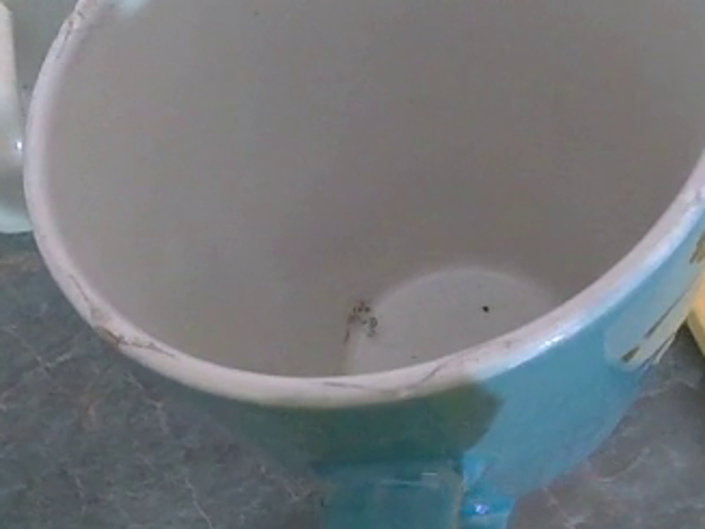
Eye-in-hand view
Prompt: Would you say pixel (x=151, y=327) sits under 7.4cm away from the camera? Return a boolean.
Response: false

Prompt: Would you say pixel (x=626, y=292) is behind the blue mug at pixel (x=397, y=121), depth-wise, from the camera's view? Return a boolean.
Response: false

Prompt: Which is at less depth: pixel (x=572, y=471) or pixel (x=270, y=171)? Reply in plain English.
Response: Depth-wise, of pixel (x=572, y=471) and pixel (x=270, y=171), the nearer is pixel (x=270, y=171).

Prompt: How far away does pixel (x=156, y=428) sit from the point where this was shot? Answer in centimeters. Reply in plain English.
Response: The depth of pixel (x=156, y=428) is 23.3cm.

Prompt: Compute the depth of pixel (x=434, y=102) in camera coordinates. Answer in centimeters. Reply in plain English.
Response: The camera sees pixel (x=434, y=102) at a depth of 13.1cm.

